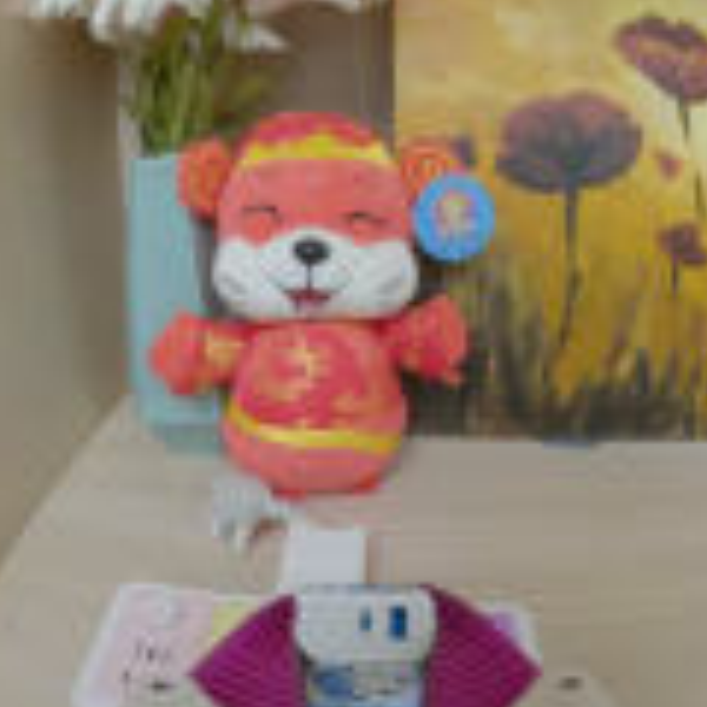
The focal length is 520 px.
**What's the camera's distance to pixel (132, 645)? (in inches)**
6.8

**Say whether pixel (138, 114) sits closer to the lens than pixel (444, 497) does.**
Yes

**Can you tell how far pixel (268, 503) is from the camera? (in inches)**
10.4

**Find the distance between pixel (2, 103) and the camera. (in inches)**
9.2

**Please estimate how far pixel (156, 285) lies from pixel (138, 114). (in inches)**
4.2

